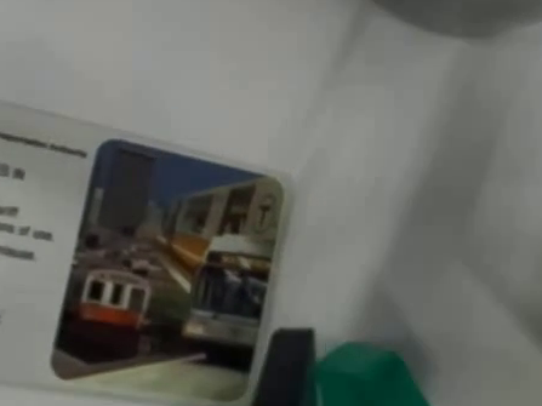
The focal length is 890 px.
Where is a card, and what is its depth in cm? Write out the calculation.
Position in the image: (52, 257)
Opposite edges: (24, 384), (77, 121)
Apparent size = sqrt((77 - 24)**2 + (384 - 121)**2) = 268 px
Actual size ~ 5.4 cm
Depth = focal length * actual size / apparent size = 890 * 5.4 / 268 = 17.9 cm
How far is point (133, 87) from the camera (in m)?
0.19
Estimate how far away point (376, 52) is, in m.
0.21
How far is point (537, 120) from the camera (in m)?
0.23
